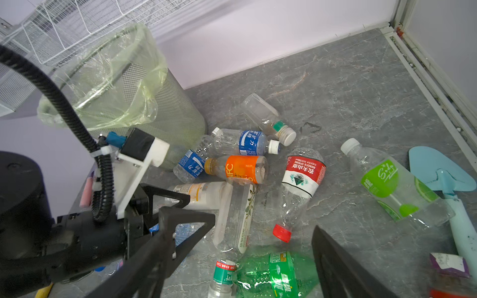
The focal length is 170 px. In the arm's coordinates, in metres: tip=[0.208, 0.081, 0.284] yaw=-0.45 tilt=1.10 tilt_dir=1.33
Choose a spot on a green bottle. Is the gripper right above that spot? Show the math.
Green bottle: pixel (280, 274)
Where the gripper would land: (292, 253)
Offset right in the picture ≈ -0.019 m
Offset up in the picture ≈ -0.025 m
Picture right, in the arm's axes = (cos(yaw), sin(yaw)) = (cos(-0.45), sin(-0.45)) = (0.900, -0.435)
Picture up, in the arm's axes = (-sin(yaw), cos(yaw)) = (0.435, 0.900)
Move = offset right * picture right + offset up * picture up = -0.019 * (0.900, -0.435) + (-0.025) * (0.435, 0.900) = (-0.028, -0.014) m
Goal = tip + move = (0.208, 0.081) + (-0.028, -0.014) = (0.180, 0.067) m
Length of the move = sqrt((-0.028)^2 + (-0.014)^2) = 0.031 m
Lined up (within 0.02 m)? 0.031 >= 0.02, so no
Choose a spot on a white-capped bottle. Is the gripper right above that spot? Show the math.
White-capped bottle: pixel (259, 111)
Where the gripper would land: (292, 253)
Offset right in the picture ≈ -0.029 m
Offset up in the picture ≈ 0.290 m
Picture right, in the arm's axes = (cos(yaw), sin(yaw)) = (cos(-0.45), sin(-0.45)) = (0.900, -0.435)
Picture up, in the arm's axes = (-sin(yaw), cos(yaw)) = (0.435, 0.900)
Move = offset right * picture right + offset up * picture up = -0.029 * (0.900, -0.435) + 0.290 * (0.435, 0.900) = (0.100, 0.274) m
Goal = tip + move = (0.208, 0.081) + (0.100, 0.274) = (0.308, 0.355) m
Length of the move = sqrt(0.100^2 + 0.274^2) = 0.292 m
Lined up (within 0.02 m)? 0.292 >= 0.02, so no
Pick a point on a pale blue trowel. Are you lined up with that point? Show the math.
Pale blue trowel: pixel (433, 168)
Where the gripper would land: (292, 253)
Offset right in the picture ≈ 0.242 m
Offset up in the picture ≈ 0.107 m
Picture right, in the arm's axes = (cos(yaw), sin(yaw)) = (cos(-0.45), sin(-0.45)) = (0.900, -0.435)
Picture up, in the arm's axes = (-sin(yaw), cos(yaw)) = (0.435, 0.900)
Move = offset right * picture right + offset up * picture up = 0.242 * (0.900, -0.435) + 0.107 * (0.435, 0.900) = (0.264, -0.009) m
Goal = tip + move = (0.208, 0.081) + (0.264, -0.009) = (0.472, 0.072) m
Length of the move = sqrt(0.264^2 + (-0.009)^2) = 0.264 m
Lined up (within 0.02 m)? 0.264 >= 0.02, so no
